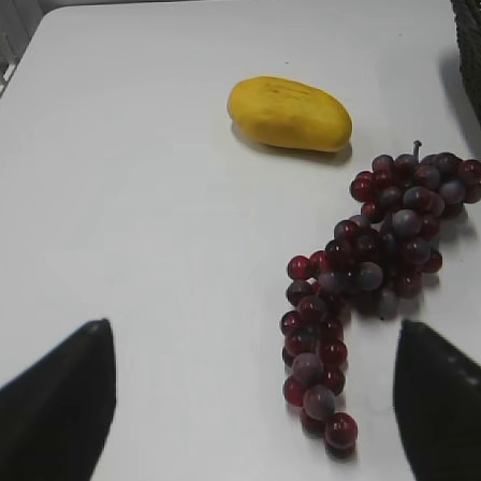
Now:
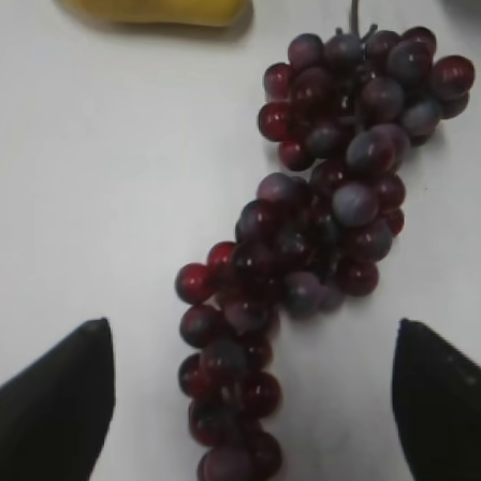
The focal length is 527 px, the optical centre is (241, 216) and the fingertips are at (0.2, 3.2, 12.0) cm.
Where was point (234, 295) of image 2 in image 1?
[324, 270]
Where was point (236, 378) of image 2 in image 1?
[319, 322]
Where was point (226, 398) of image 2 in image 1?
[310, 332]
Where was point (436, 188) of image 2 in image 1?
[469, 262]
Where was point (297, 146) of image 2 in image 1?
[373, 206]
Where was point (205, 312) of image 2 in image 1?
[304, 284]
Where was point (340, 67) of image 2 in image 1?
[404, 170]
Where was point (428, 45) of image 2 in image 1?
[458, 157]
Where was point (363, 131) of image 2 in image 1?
[413, 187]
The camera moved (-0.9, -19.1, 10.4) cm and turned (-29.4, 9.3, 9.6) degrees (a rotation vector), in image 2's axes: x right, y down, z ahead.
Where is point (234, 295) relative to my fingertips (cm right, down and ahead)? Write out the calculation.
Match in image 1: (324, 270)
Lens distortion: small
With the camera's turn undone = (324, 270) rotated by (29.4, -9.3, -9.6) degrees = (224, -21)
Parallax in y = -21 - 295 = -316 px
Pixels from centre = -21 - 216 = -237 px
Depth = (focal length * move down - pixels from centre * move ahead) / parallax = (527 * (-19.1) - (-237) * 10.4) / (-316) = (-10065.7 - (-2464.8)) / (-316) = -7600.9 / (-316) = 24.1 cm
Right of the camera = (x - centre x) * depth / focal length = (234 - 241) * 24.1 / 527 = -0.3 cm
Down from the camera = (y - centre y) * depth / focal length = (295 - 216) * 24.1 / 527 = 3.6 cm
From the fingertips = (right, down, depth) - fingertips = (-0.3, 3.6, 24.1) - (0.2, 3.2, 12.0) = (-0.5, 0.4, 12.1) cm
Is that point where the fingertips would close? no
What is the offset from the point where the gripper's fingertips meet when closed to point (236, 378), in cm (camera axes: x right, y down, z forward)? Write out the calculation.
Match in image 1: (319, 322)
Lens distortion: small
With the camera's turn undone = (319, 322) rotated by (29.4, -9.3, -9.6) degrees = (226, 38)
Parallax in y = 38 - 378 = -340 px
Pixels from centre = 38 - 216 = -178 px
Depth = (focal length * move down - pixels from centre * move ahead) / parallax = (527 * (-19.1) - (-178) * 10.4) / (-340) = (-10065.7 - (-1851.2)) / (-340) = -8214.5 / (-340) = 24.2 cm
Right of the camera = (x - centre x) * depth / focal length = (236 - 241) * 24.2 / 527 = -0.2 cm
Down from the camera = (y - centre y) * depth / focal length = (378 - 216) * 24.2 / 527 = 7.4 cm
From the fingertips = (right, down, depth) - fingertips = (-0.2, 7.4, 24.2) - (0.2, 3.2, 12.0) = (-0.4, 4.2, 12.2) cm
Is that point where the fingertips would close? no
